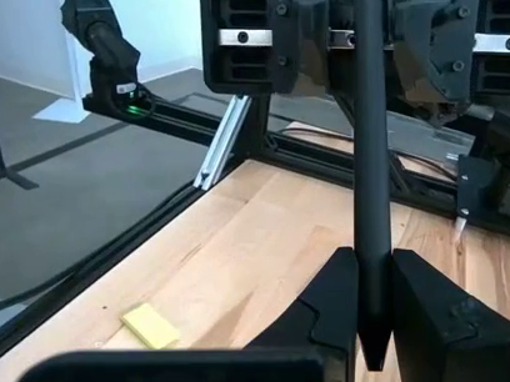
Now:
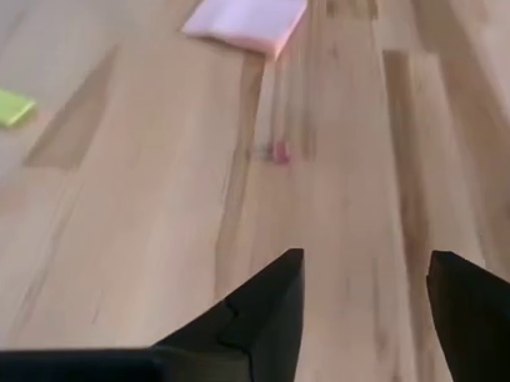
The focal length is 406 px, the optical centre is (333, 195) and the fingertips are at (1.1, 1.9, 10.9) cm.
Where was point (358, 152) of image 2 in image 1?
out of view
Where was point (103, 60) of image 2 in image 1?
[238, 304]
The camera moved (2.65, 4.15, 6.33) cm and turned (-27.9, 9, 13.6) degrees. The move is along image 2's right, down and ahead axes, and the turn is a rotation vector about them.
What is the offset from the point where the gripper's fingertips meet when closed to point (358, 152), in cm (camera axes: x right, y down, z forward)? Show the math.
Same point in image 1: out of view, so can't triangulate
Depth by eye ≈ 25.4 cm
Right of the camera = (x − centre x) × depth ÷ focal length = (358 − 333) × 25.4 ÷ 406 = 1.6 cm
Down from the camera = (y − centre y) × depth ÷ focal length = (152 − 195) × 25.4 ÷ 406 = -2.7 cm
Offset = (right, down, depth) − fingertips = (1.6, -2.7, 25.4) − (1.1, 1.9, 10.9) = (0.5, -4.6, 14.5) cm
Between the fingers? no
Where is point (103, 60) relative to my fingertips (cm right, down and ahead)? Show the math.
Same point in image 1: (238, 304)
Lens distortion: small
Corrected for the turn = (238, 304) rotated by (27.9, -9, -13.6) degrees = (176, 132)
Shift in x = 176 − 103 = 73 px
Pixels from centre = 176 − 333 = -157 px
Depth = (focal length × move right − pixels from centre × move ahead) ÷ shift = (406 × 2.65 − (-157) × 6.33) ÷ 73 = (1075.9 − (-993.81)) ÷ 73 = 2069.71 ÷ 73 = 28.4 cm
Right of the camera ≈ -16.3 cm
Down from the camera ≈ -9.5 cm
Offset = (right, down, depth) − fingertips = (-16.3, -9.5, 28.4) − (1.1, 1.9, 10.9) = (-17.4, -11.4, 17.5) cm
Between the fingers? no
